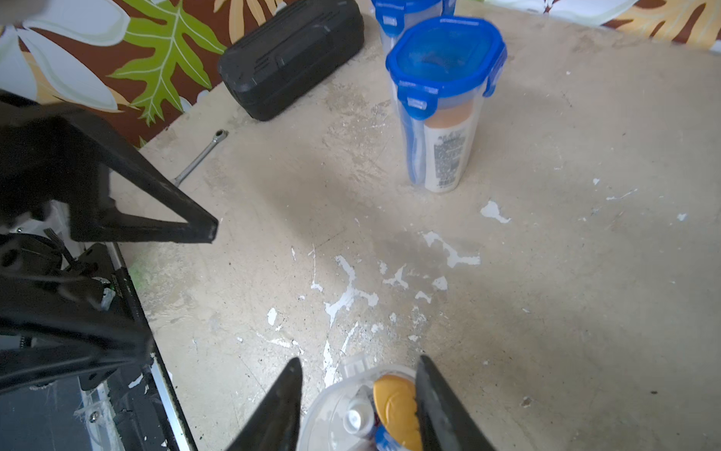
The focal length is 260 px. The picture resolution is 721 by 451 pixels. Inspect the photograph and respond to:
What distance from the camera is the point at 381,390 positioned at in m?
0.138

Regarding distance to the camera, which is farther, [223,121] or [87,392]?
[223,121]

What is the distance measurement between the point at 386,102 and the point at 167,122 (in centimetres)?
48.6

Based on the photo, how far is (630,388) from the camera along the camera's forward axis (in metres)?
0.209

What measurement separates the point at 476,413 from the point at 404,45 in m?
0.296

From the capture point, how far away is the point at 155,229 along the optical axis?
0.486ft

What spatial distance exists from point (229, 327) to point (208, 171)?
0.821 ft

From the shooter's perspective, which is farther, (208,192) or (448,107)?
(208,192)

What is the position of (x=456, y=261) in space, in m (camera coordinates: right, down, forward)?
(0.102, 0.036, 0.278)

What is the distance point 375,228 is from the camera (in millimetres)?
315

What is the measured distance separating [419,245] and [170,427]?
0.321 meters

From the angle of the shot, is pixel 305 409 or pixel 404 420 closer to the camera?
pixel 404 420

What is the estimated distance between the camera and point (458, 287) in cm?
26.7

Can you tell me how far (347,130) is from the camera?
393 mm

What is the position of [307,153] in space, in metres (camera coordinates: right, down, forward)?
(-0.081, -0.103, 0.392)

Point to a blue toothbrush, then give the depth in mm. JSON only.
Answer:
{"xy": [414, 154], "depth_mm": 272}

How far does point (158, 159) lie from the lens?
0.465 meters

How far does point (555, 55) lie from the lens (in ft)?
1.216
